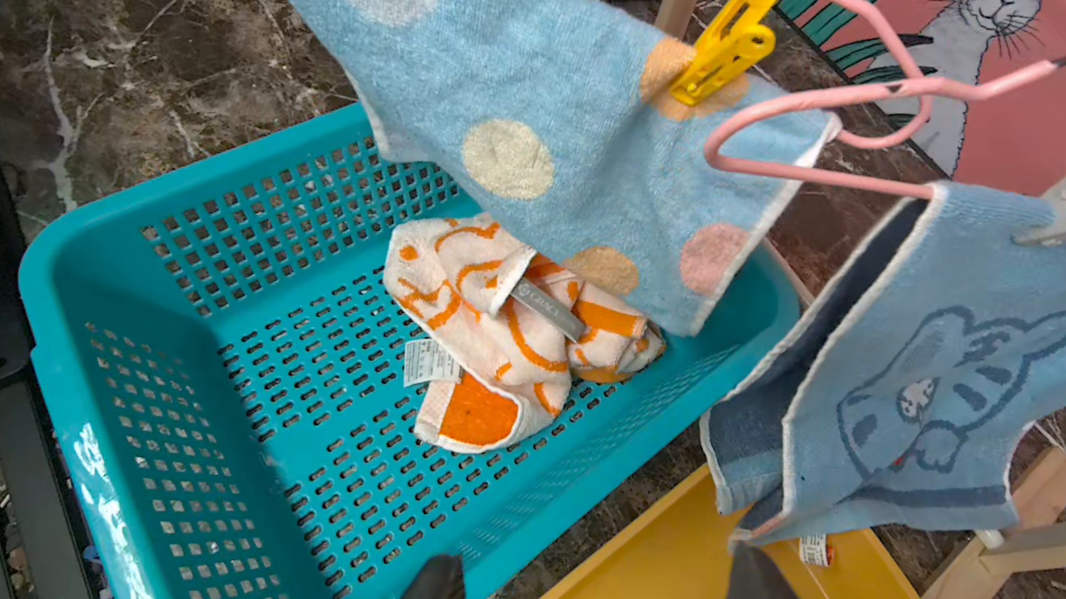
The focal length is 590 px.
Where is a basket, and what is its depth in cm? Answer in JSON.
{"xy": [266, 495], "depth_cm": 33.9}
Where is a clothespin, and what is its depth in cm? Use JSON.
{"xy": [738, 39], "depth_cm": 20.1}
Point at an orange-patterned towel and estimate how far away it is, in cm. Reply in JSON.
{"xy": [458, 265], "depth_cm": 38.5}
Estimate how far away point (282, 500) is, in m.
0.342
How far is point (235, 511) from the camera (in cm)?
31.2
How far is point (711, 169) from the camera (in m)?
0.249
